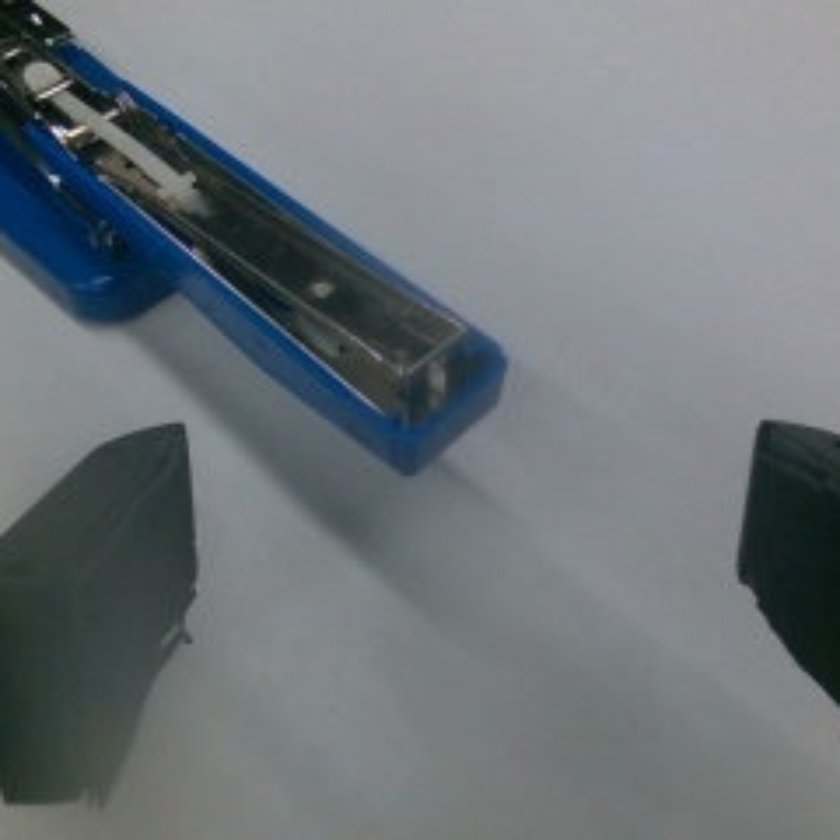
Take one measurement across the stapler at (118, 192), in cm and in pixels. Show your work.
Real span ≈ 4.7 cm
Endpoints: (46, 291), (175, 116)
Span in pixels = √((175 − 46)² + (291 − 116)²) = 217 px
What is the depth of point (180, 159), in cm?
15.0
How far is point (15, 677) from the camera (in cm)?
6.3
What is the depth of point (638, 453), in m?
0.152
